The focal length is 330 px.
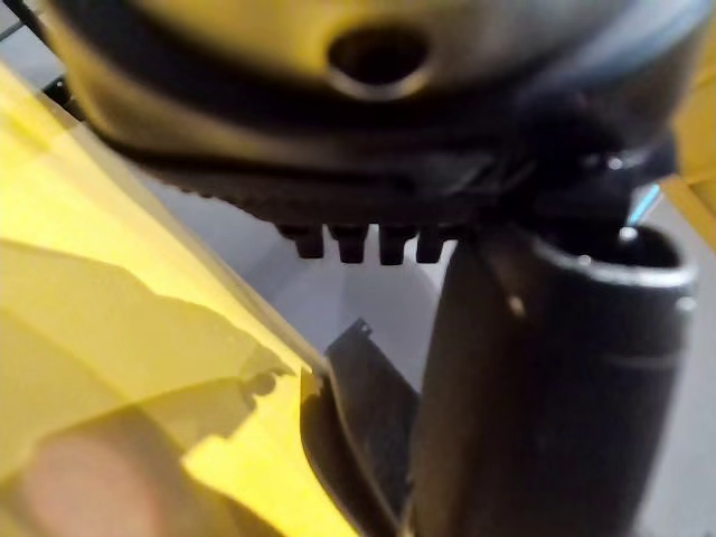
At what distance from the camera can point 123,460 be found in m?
0.071

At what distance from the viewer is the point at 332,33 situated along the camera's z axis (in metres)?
0.043

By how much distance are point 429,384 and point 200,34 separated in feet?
0.231

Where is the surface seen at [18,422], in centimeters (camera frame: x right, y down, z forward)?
(-6.6, 2.5, 6.1)

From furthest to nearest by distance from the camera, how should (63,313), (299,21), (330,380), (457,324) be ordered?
(330,380) > (63,313) > (457,324) > (299,21)

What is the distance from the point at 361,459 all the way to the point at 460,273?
7.3 cm

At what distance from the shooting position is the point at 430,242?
8.9cm

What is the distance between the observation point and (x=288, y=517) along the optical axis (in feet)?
0.312

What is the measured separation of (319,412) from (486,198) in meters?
0.106

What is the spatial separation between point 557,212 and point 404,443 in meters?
0.079

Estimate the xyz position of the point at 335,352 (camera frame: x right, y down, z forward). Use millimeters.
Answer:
(-14, 25, 124)

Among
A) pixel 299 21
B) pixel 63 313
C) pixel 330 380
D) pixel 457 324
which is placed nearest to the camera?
pixel 299 21

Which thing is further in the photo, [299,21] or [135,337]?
[135,337]

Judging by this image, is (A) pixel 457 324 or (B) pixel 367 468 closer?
(A) pixel 457 324

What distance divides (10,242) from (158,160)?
3.19 inches

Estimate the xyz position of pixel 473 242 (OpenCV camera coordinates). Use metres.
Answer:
(0.018, -0.008, 0.060)

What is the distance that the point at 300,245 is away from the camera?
9.9cm

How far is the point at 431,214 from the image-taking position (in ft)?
0.213

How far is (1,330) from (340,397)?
3.45 inches

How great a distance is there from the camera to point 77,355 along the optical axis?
0.273ft

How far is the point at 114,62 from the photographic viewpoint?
0.045m

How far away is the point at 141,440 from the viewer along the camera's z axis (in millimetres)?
78
